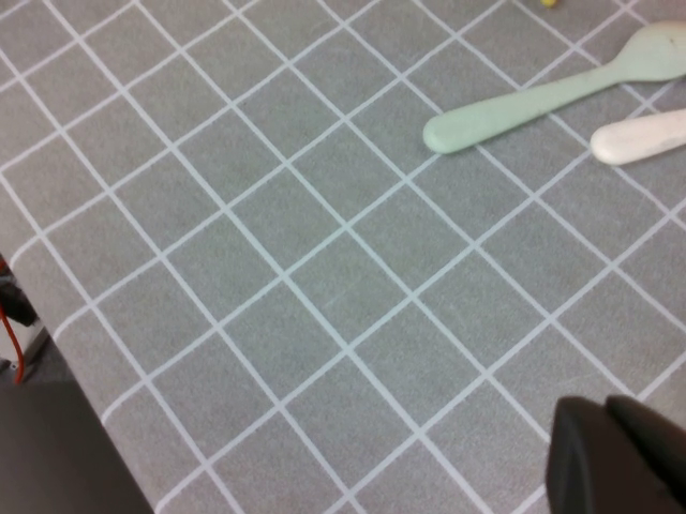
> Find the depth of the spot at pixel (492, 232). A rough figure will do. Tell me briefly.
31 centimetres from the camera.
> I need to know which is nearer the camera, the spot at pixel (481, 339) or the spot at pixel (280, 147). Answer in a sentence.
The spot at pixel (481, 339) is closer.
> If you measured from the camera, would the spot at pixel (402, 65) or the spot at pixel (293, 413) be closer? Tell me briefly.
The spot at pixel (293, 413), it seems.
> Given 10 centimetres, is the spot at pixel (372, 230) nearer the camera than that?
No.
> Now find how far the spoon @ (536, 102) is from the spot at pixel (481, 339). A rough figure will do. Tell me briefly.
Roughly 13 centimetres.
